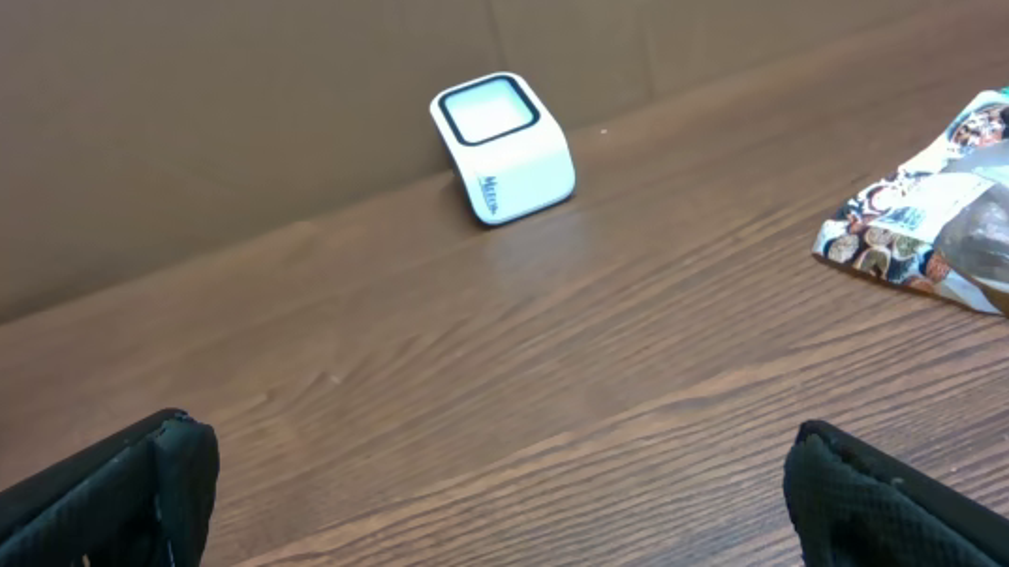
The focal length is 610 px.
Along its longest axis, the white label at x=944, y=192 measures 5.4 centimeters.
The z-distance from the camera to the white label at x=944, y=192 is 32.7 centimeters.
